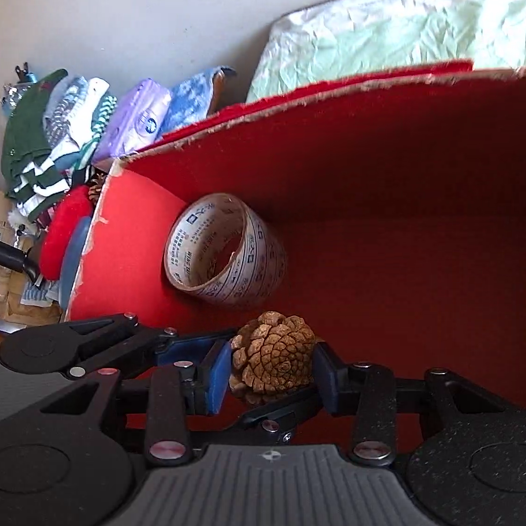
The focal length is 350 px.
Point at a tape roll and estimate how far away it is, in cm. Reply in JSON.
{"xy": [217, 220], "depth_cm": 29.6}
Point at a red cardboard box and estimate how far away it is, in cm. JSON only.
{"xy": [455, 220], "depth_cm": 21.8}
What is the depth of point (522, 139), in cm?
12.8
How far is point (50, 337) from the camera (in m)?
0.144
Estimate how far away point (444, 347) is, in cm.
19.7
